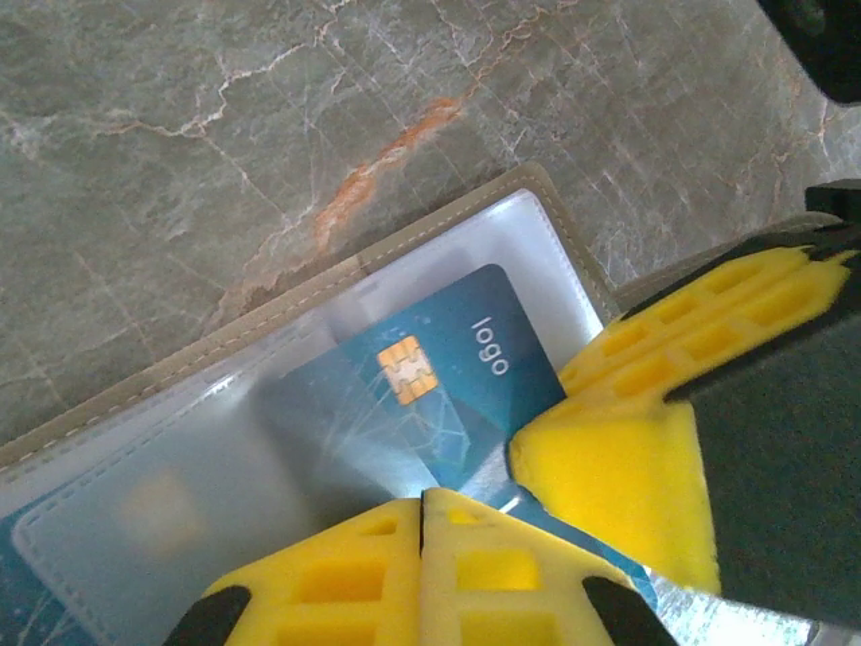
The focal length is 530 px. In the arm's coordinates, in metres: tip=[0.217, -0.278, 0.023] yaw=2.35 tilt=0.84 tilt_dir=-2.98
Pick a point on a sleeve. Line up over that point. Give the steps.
Sleeve: pixel (431, 390)
Going straight down, the gripper lands at: (395, 511)
Offset right in the picture ≈ 0.001 m
Offset up in the picture ≈ 0.023 m
Picture right, in the arm's axes = (cos(yaw), sin(yaw)) = (cos(2.35), sin(2.35)) = (-0.703, 0.711)
Picture up, in the arm's axes = (-sin(yaw), cos(yaw)) = (-0.711, -0.703)
Move = offset right × picture right + offset up × picture up = 0.001 × (-0.703, 0.711) + 0.023 × (-0.711, -0.703) = (-0.017, -0.015) m
Target = tip + move = (0.217, -0.278) + (-0.017, -0.015) = (0.200, -0.293) m
Length of the move = √((-0.017)² + (-0.015)²) = 0.023 m
Lined up already (within 0.02 m)? 0.023 ≥ 0.02, so no
